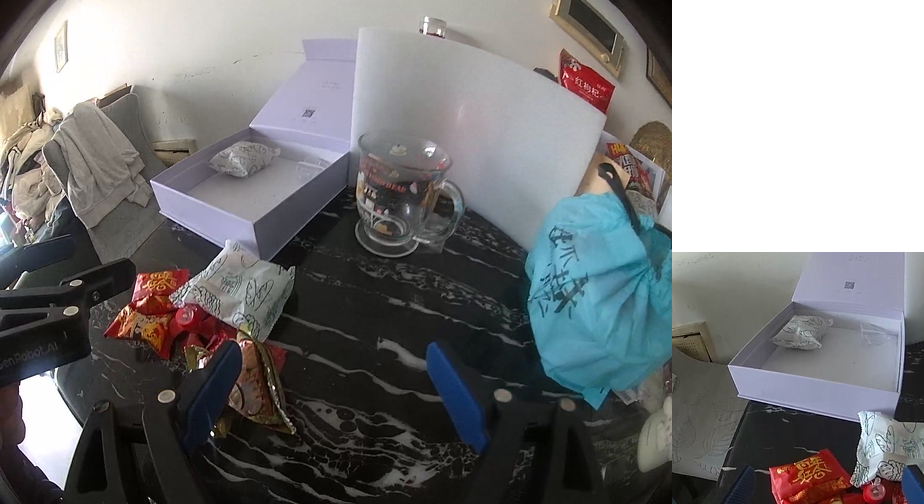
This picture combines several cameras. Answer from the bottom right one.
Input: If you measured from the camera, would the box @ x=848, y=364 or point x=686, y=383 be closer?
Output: the box @ x=848, y=364
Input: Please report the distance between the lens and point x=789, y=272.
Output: around 25.7 inches
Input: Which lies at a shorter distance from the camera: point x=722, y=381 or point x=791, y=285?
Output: point x=791, y=285
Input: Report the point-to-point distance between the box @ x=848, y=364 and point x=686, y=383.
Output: around 27.4 inches
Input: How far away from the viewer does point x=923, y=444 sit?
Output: around 7.1 inches
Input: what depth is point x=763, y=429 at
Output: around 10.9 inches
